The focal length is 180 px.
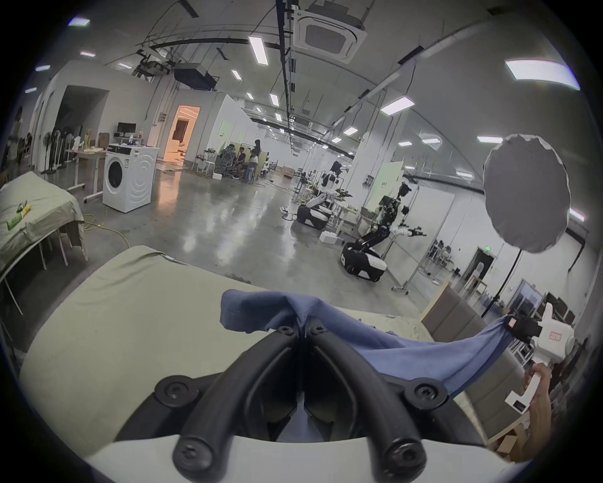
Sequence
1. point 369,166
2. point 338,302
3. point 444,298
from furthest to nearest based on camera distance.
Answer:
1. point 369,166
2. point 338,302
3. point 444,298

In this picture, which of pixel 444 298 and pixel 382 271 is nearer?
pixel 444 298

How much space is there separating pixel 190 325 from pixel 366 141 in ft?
21.212

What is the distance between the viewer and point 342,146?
689.9cm

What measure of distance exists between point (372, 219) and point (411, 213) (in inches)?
31.84

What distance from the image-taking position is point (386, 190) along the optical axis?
349.4 centimetres

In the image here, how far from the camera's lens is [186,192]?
121.04 inches

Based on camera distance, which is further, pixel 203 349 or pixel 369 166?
pixel 369 166

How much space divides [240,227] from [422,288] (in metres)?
3.900

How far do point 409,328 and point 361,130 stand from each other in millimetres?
7112

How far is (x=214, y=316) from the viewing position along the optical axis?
1.968 feet

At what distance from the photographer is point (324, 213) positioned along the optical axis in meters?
4.294

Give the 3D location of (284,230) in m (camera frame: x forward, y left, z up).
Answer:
(3.212, 0.312, 0.220)

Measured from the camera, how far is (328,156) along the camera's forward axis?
6.814m

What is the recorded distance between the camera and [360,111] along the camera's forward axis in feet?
17.726

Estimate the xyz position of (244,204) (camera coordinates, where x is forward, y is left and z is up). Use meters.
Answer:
(3.704, 1.229, 0.818)

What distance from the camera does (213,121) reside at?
4869 mm

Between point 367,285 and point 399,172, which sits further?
point 399,172

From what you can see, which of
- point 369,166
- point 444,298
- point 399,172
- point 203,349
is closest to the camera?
point 203,349

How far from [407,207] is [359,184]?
3815 mm

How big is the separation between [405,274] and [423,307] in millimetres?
661

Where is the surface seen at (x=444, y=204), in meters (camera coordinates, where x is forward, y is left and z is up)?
(2.172, -2.236, 0.589)

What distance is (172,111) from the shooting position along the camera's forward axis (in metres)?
4.252
